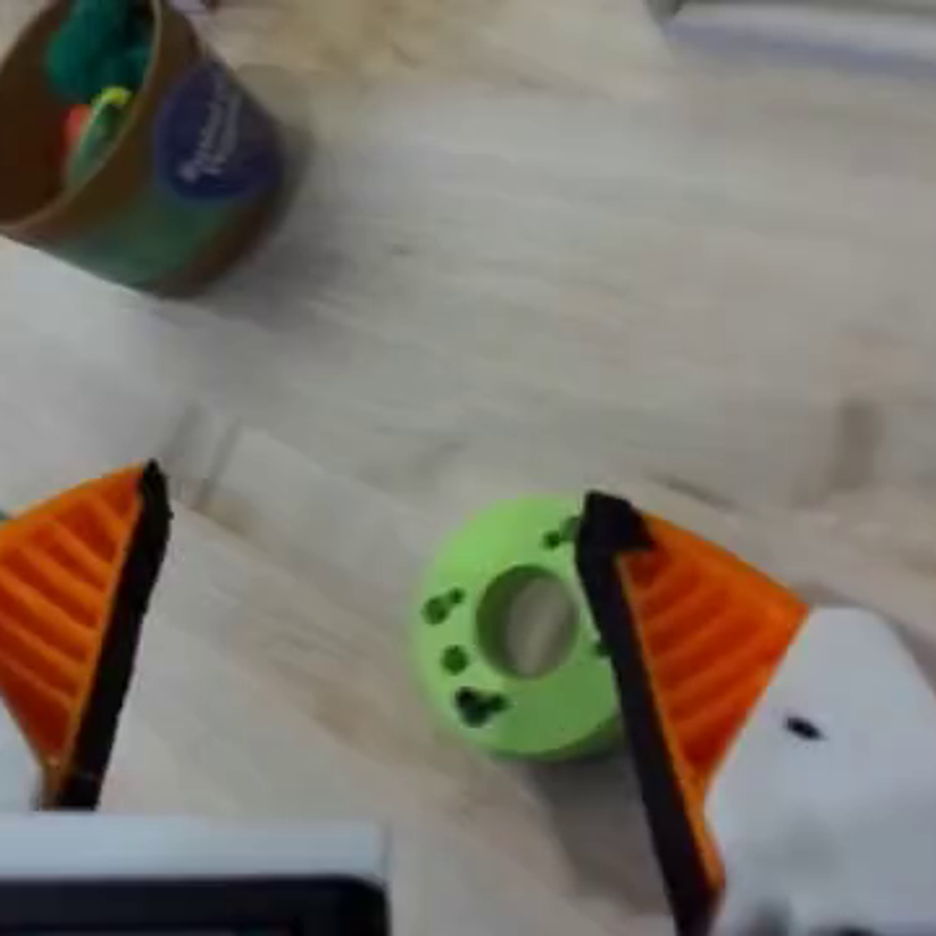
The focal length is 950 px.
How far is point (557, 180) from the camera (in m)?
0.387
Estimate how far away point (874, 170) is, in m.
0.315
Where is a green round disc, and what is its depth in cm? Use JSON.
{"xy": [534, 713], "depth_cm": 30.7}
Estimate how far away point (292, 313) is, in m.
0.451
